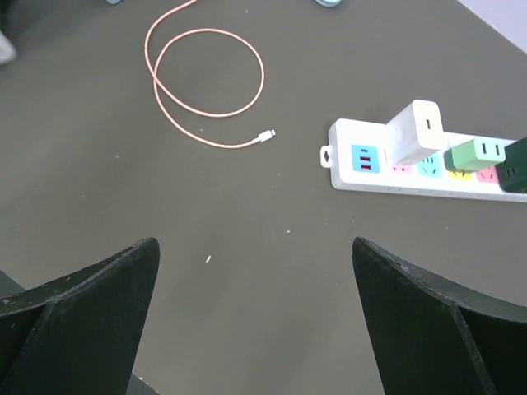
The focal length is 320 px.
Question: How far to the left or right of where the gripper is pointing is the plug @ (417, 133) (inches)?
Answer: right 6.3

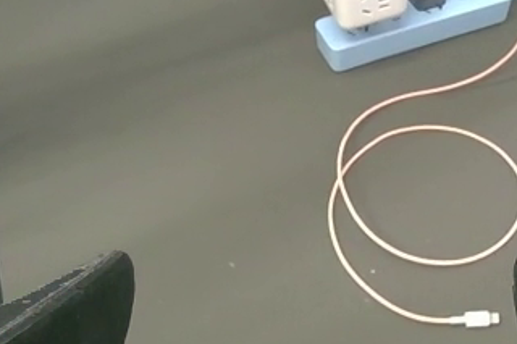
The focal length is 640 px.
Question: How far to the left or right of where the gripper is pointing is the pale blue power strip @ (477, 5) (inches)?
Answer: right 4.9

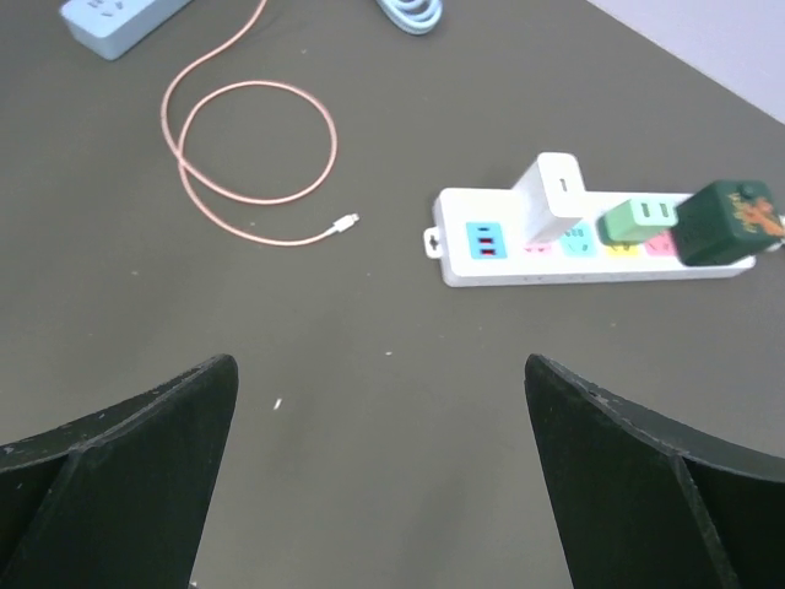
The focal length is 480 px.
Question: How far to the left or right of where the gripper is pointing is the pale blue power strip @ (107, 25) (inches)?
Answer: left 8.9

